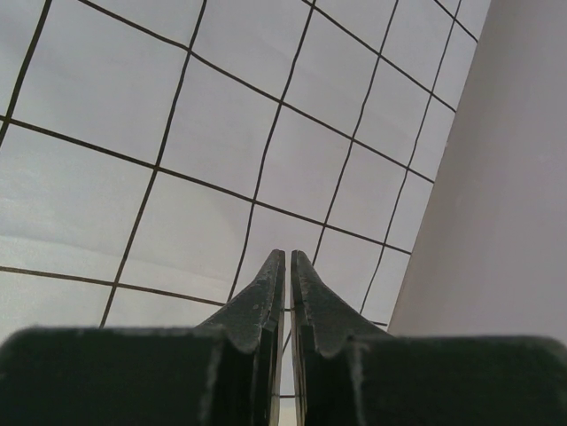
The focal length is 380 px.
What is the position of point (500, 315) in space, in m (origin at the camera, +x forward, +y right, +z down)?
(0.378, 0.220, 0.103)

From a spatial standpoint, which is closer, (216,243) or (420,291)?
(216,243)

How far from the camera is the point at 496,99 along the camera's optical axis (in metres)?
0.433

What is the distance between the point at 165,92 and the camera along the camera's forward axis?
253mm

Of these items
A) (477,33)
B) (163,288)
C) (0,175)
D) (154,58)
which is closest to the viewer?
(0,175)

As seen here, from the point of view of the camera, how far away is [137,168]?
0.252m

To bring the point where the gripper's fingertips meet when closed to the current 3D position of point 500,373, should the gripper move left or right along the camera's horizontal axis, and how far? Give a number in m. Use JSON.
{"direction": "right", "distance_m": 0.016}

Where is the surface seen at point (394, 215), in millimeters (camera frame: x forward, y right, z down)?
(389, 114, 2)

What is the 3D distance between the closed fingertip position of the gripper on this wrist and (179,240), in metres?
0.147

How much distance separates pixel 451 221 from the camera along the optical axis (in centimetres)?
43.8

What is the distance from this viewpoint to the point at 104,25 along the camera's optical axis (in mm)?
229

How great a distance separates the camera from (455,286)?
422mm

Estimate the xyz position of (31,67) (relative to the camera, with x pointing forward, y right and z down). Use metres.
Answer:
(0.214, -0.140, -0.081)

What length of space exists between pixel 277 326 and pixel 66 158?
207 mm

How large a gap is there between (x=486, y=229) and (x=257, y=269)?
262 millimetres

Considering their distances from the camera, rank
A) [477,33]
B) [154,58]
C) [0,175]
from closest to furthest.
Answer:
[0,175] < [154,58] < [477,33]

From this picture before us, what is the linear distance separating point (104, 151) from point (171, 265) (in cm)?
9.0

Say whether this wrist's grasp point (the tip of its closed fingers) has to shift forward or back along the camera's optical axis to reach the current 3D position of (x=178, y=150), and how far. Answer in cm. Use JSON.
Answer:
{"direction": "forward", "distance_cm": 11.4}

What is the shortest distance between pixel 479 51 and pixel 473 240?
0.221m

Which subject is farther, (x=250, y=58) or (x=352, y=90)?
(x=352, y=90)

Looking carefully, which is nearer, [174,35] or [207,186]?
[174,35]

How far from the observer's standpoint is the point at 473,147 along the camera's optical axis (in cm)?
43.8

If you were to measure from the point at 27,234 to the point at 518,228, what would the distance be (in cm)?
42.1

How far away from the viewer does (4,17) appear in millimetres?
205

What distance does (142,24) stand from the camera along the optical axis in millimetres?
239

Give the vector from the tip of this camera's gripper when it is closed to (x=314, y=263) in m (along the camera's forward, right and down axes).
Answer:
(0.195, 0.026, 0.028)

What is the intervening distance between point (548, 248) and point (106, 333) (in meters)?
0.424
